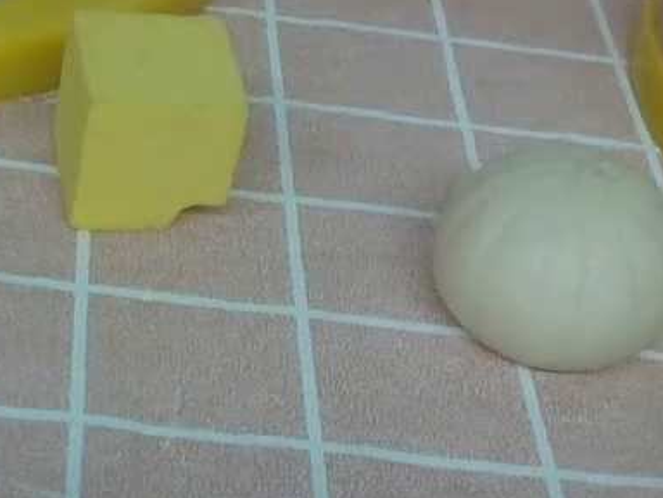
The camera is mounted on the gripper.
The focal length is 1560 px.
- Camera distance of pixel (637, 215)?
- Pixel (637, 215) sits about 34.7 centimetres away.
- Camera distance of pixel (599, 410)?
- Pixel (599, 410) sits about 34.6 centimetres away.
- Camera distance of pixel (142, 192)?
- Pixel (142, 192) sits about 34.9 centimetres away.
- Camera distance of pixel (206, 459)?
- Pixel (206, 459) sits about 30.6 centimetres away.
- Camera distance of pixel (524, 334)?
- Pixel (524, 334) sits about 34.2 centimetres away.
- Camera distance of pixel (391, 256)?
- Pixel (391, 256) sits about 36.9 centimetres away.
